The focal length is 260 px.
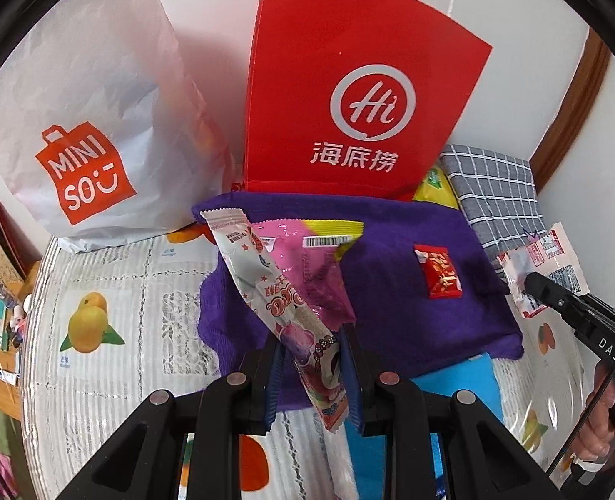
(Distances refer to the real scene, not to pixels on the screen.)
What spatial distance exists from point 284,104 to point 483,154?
1.265ft

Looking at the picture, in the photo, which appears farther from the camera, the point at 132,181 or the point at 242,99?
the point at 242,99

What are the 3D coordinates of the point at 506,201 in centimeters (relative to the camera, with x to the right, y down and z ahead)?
(38.3, -10.1, 37.9)

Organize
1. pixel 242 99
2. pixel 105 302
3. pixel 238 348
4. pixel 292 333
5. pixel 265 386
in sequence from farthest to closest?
pixel 242 99 → pixel 105 302 → pixel 238 348 → pixel 292 333 → pixel 265 386

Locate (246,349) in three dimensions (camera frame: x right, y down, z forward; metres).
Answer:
(-0.047, 0.075, 0.181)

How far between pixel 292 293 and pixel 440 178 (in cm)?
34.5

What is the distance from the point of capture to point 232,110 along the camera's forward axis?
0.289 metres

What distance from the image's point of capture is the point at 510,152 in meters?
0.429

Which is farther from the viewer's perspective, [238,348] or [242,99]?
[242,99]

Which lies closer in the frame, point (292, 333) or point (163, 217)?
point (292, 333)

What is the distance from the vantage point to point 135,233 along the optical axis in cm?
23.4

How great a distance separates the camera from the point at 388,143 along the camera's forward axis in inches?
9.55

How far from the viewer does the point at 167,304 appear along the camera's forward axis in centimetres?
21.1

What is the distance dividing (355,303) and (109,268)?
268 millimetres

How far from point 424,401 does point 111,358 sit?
0.243 m

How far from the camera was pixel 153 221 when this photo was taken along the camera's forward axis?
227 millimetres

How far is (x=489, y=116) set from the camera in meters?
0.351

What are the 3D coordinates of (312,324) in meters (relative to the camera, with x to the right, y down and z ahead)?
(0.002, 0.032, 0.107)

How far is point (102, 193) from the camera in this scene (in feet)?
0.553

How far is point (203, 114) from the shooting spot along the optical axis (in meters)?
0.211

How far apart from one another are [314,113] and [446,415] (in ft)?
0.756

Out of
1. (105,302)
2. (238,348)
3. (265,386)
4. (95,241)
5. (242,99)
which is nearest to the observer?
(265,386)

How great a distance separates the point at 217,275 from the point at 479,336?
29.0 centimetres
